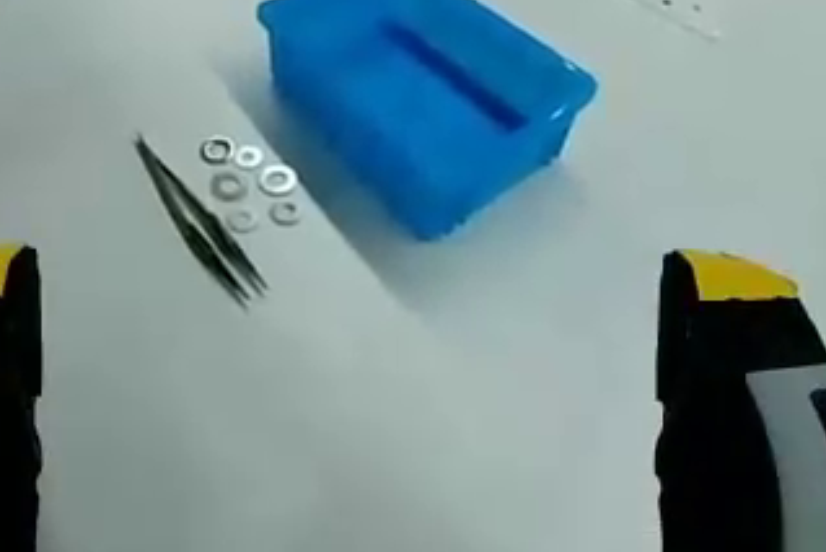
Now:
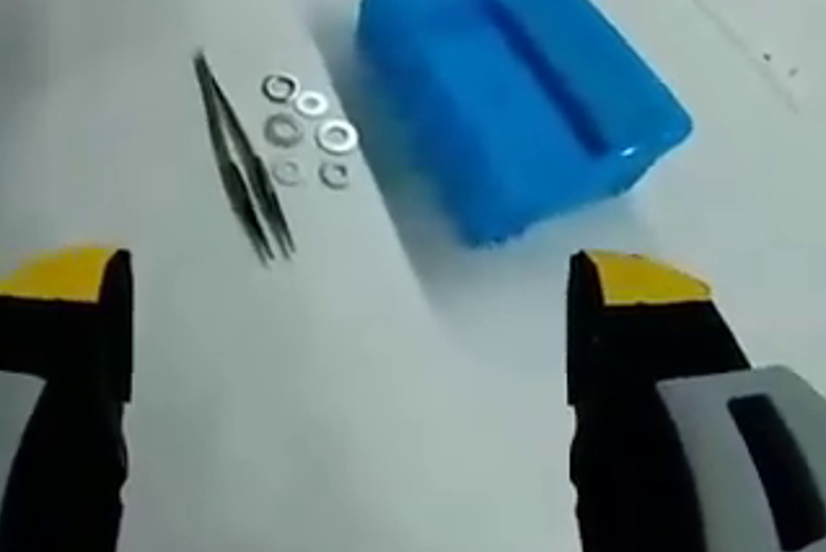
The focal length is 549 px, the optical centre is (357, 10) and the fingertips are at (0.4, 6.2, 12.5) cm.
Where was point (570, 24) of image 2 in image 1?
[466, 26]
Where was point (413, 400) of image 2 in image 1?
[408, 392]
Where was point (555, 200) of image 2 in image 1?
[489, 184]
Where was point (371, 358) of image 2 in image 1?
[360, 364]
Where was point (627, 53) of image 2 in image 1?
[522, 37]
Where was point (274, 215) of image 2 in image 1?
[240, 262]
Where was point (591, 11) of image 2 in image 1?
[481, 10]
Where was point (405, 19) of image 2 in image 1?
[314, 62]
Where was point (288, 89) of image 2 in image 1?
[224, 149]
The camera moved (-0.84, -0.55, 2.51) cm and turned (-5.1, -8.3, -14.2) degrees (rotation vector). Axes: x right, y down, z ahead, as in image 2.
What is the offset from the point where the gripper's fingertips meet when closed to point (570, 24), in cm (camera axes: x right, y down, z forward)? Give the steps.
Match in image 1: (466, 26)
Lens distortion: too large to triangulate
Estimated depth ~ 30.5 cm
Right of the camera ~ 12.5 cm
Down from the camera ~ 0.8 cm
From the fingertips = (right, down, depth) - fingertips = (12.5, 0.8, 30.5) - (0.4, 6.2, 12.5) = (12.1, -5.4, 18.0) cm
Between the fingers? no
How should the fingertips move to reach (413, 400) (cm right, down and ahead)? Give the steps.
Match in image 1: (408, 392)
Lens distortion: too large to triangulate
Estimated depth ~ 16.7 cm
Right of the camera ~ 2.1 cm
Down from the camera ~ 14.6 cm
From the fingertips = (right, down, depth) - fingertips = (2.1, 14.6, 16.7) - (0.4, 6.2, 12.5) = (1.7, 8.4, 4.2) cm
Between the fingers? no
